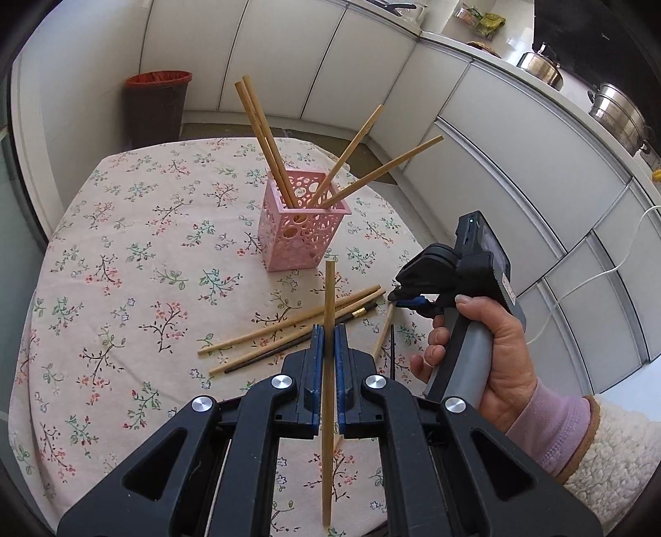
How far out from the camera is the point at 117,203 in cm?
26.7

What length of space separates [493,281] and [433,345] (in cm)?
6.6

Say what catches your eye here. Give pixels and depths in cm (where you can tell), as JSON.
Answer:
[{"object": "pink perforated basket", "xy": [303, 231], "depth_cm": 26.1}, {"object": "black chopstick", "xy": [268, 353], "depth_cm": 23.8}, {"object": "wooden chopstick", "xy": [328, 288]}, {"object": "floral tablecloth", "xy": [136, 264], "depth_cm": 23.4}]

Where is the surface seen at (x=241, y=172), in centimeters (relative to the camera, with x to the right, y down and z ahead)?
(-15.1, -16.4, 39.0)

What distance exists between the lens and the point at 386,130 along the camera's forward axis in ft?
3.77

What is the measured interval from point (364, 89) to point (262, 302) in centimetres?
122.7

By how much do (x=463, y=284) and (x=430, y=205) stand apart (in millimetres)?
899

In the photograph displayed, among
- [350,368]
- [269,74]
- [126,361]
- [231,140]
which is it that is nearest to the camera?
[350,368]

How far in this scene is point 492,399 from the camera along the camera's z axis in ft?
0.46

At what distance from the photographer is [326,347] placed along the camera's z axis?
0.385 ft

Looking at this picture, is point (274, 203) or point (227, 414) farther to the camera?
point (274, 203)

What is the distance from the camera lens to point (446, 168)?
0.87 metres

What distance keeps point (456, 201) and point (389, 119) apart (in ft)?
1.96

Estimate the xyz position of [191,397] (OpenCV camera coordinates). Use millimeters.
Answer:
(-126, 116, 184)

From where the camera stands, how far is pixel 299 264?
1.017 ft

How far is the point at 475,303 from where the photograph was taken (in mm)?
163

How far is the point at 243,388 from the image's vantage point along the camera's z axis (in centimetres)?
21.0

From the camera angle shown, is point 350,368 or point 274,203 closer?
point 350,368
